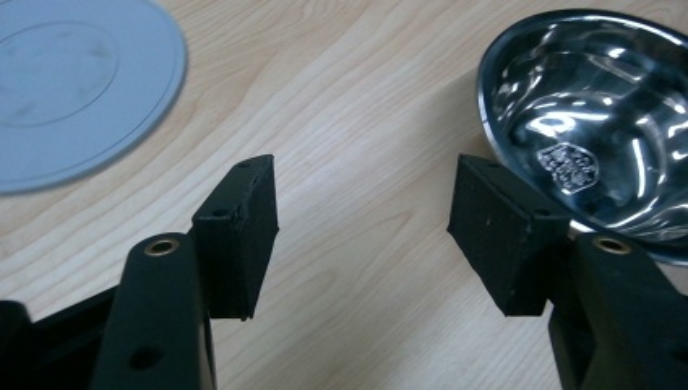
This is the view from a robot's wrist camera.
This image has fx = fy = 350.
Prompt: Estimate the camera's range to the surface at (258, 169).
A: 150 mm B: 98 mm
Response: B

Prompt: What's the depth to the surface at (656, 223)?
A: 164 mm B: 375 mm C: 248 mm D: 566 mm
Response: A

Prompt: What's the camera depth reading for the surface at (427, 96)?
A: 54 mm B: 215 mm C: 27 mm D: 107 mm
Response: B

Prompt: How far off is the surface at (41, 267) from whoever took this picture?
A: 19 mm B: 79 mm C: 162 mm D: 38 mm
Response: C

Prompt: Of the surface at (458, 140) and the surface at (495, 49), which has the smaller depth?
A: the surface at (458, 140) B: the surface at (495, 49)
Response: B

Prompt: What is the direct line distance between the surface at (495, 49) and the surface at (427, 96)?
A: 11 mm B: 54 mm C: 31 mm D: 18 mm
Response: B

